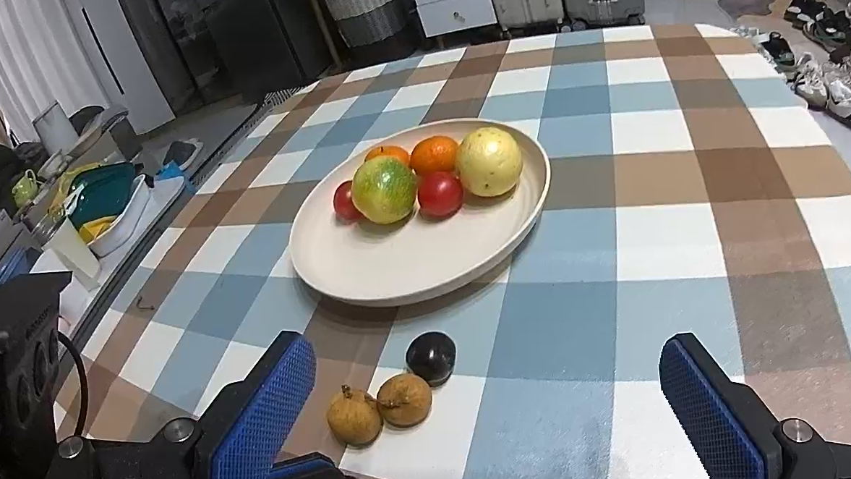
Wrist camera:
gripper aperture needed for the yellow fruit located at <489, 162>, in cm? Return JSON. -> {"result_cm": 4.8}
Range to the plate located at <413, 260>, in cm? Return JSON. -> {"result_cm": 31.3}
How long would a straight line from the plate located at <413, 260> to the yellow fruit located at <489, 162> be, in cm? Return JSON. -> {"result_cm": 8.8}
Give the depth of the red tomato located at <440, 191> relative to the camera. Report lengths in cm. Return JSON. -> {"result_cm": 32.5}
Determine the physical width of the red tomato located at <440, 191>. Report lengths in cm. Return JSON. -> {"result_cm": 3.4}
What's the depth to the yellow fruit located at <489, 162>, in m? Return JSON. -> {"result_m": 0.314}
